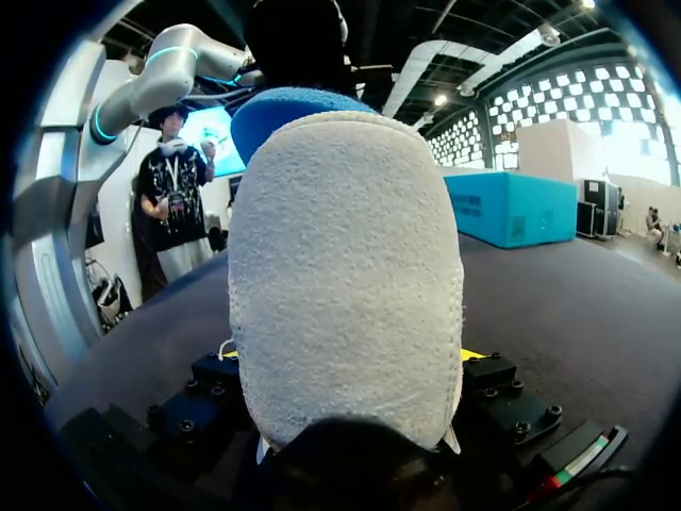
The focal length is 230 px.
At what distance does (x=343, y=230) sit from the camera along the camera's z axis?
50 mm

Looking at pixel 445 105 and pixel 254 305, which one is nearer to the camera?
pixel 254 305

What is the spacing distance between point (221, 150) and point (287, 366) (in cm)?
199.7

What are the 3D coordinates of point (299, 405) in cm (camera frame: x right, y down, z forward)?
(-1.3, 3.4, 4.4)

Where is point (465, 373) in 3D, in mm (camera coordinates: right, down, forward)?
(42, 42, 70)

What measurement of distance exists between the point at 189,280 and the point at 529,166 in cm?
599.2

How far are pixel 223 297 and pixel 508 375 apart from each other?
30.7cm

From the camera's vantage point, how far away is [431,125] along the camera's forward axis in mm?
6237

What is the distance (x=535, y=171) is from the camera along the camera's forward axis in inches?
141.07

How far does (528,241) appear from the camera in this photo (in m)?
0.35

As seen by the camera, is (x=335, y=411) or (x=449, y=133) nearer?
(x=335, y=411)

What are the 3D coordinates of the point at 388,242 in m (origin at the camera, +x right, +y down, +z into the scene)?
(0.008, -0.004, 0.050)

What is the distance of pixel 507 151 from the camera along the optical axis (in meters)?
4.25

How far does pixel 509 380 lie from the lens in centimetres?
6.0

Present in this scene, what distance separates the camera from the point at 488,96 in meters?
4.07

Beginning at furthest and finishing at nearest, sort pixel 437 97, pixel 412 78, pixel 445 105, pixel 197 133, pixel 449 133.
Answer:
pixel 449 133 > pixel 445 105 > pixel 437 97 > pixel 412 78 > pixel 197 133

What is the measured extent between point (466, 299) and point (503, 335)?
0.07 meters

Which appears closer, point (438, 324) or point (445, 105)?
point (438, 324)

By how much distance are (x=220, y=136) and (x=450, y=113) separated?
6.97 metres

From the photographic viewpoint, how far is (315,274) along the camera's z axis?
0.159 feet

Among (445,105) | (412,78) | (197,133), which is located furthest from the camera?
(445,105)

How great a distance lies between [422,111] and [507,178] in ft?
24.75

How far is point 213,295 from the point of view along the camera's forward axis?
0.27 m
